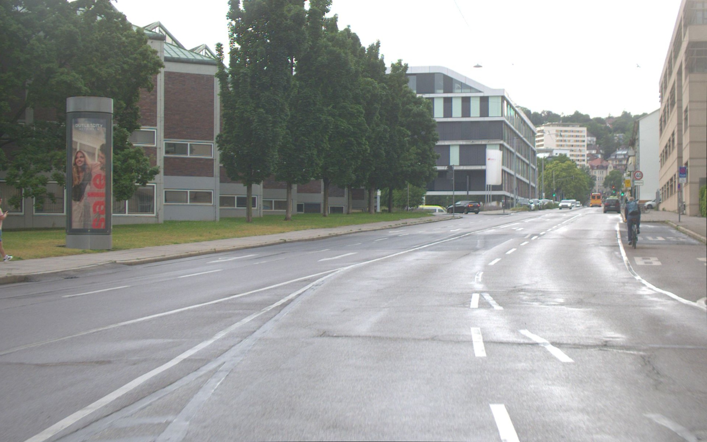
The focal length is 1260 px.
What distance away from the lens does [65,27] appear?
171 feet

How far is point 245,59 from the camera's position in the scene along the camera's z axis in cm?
7026

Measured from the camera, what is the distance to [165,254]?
3642 cm

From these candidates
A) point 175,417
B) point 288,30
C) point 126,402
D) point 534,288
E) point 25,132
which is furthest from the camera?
point 288,30

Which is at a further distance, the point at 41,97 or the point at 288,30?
the point at 288,30

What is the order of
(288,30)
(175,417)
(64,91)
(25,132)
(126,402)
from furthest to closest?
1. (288,30)
2. (25,132)
3. (64,91)
4. (126,402)
5. (175,417)

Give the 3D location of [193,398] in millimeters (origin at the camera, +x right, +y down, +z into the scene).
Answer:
(-1234, 1409, 9851)

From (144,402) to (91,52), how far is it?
45432 mm

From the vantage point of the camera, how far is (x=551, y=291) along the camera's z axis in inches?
827

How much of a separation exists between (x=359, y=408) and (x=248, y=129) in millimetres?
60988

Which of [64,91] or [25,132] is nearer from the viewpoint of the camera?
[64,91]

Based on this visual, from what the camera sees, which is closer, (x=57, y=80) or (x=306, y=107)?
(x=57, y=80)

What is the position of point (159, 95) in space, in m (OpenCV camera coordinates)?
(-10.07, -6.30, 66.30)

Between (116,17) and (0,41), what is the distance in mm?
6323

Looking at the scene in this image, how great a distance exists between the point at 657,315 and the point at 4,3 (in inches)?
1532

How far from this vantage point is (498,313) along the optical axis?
17.3 m

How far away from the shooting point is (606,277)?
24606 mm

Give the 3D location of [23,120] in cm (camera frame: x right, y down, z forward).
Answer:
(-1464, -424, 5640)

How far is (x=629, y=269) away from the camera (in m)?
27.3

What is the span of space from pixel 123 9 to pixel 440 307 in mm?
39826

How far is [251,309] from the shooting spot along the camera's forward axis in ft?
60.2

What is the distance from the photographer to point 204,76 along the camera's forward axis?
248 ft

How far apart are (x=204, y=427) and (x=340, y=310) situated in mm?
9400
